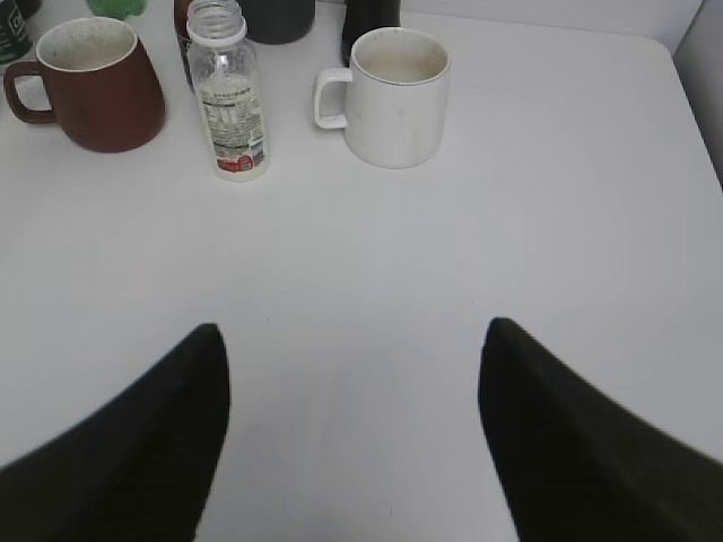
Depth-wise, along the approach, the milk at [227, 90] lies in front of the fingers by 31 cm.
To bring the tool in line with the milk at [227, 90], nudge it left.
